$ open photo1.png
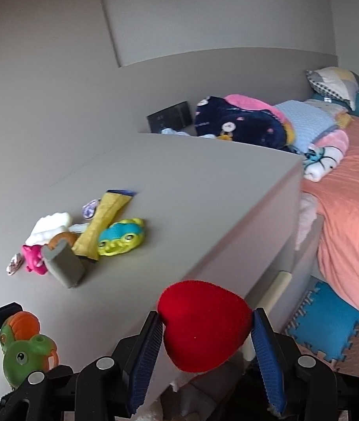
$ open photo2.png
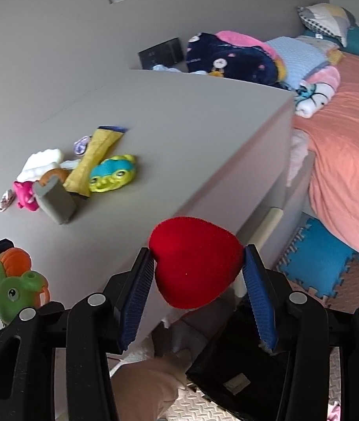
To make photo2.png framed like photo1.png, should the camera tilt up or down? up
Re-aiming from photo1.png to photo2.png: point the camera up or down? down
